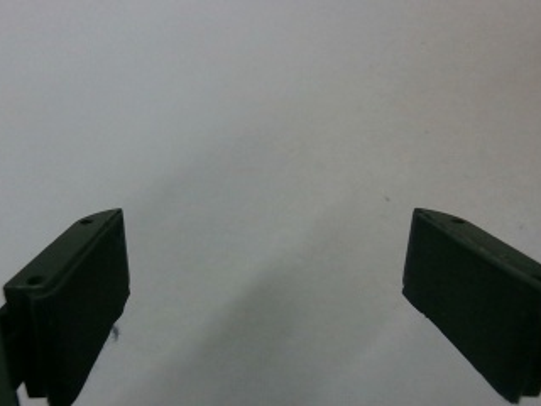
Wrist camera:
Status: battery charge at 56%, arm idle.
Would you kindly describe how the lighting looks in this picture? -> The lighting is dim and soft, with faint, blurry shadows on the pale surface.
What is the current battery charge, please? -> 56%
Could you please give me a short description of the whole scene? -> The camera looks at a plain, pale surface with a few small dark marks and soft shadows on it. Black gripper fingers reach in from the left and right edges, and there is no object between them.
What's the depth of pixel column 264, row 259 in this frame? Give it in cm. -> 15.9 centimeters
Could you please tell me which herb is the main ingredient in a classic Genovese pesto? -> Basil
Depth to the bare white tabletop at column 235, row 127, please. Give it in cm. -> 19.2 centimeters
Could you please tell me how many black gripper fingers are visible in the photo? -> Two black gripper fingers are visible.
